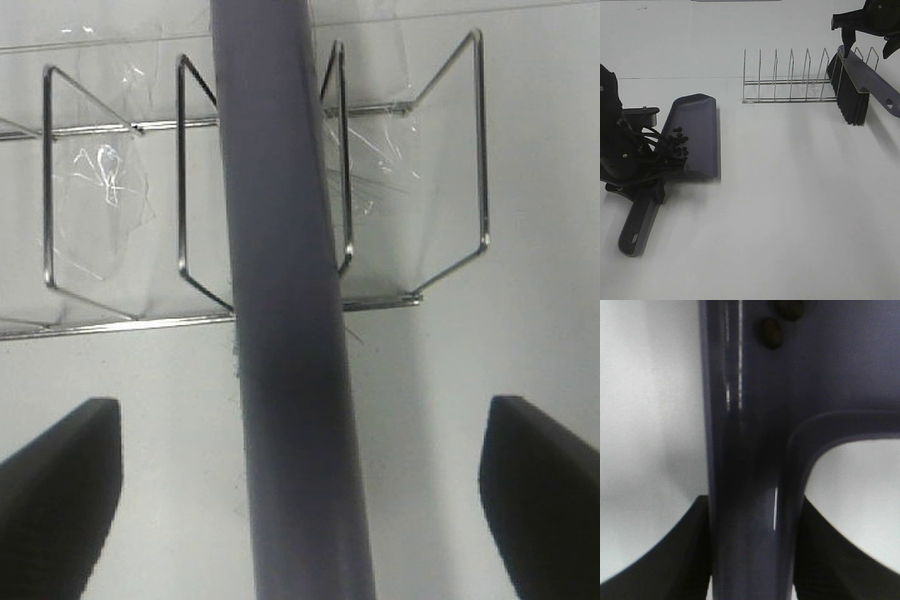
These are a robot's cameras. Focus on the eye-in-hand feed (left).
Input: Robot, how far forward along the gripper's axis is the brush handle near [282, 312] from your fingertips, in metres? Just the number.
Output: 0.045
